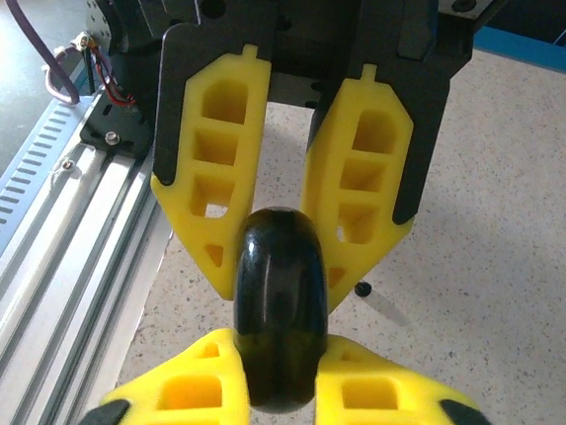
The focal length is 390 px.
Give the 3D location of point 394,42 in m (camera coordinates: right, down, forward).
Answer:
(0.027, -0.041, 0.092)

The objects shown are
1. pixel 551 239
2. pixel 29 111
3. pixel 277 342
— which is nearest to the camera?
pixel 277 342

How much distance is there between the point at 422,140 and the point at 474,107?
49.7cm

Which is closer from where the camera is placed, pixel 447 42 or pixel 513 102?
pixel 447 42

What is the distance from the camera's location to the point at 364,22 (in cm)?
9.2

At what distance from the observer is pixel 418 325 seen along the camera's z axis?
1.193 ft

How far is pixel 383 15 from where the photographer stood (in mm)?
92

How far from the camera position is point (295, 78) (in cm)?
12.8

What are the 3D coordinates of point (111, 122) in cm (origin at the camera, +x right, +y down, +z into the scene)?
(-18.1, -9.5, 40.2)

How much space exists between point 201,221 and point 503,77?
0.610m

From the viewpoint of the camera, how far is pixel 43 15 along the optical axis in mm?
478

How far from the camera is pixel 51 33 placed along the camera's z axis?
1.532 feet

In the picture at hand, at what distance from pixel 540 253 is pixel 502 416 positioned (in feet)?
0.607

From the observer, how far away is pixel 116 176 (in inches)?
15.19

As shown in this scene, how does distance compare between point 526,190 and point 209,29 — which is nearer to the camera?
point 209,29

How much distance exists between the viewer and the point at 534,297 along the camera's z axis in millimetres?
399

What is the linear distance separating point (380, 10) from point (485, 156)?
0.452m

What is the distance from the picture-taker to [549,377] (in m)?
0.361

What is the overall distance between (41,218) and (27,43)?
0.241m

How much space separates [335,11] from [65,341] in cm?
32.3

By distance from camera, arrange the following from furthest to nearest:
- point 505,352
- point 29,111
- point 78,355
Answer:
1. point 29,111
2. point 505,352
3. point 78,355

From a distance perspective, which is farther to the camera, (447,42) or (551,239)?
(551,239)

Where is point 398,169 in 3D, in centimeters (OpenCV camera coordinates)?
(2.9, -1.1, 9.7)
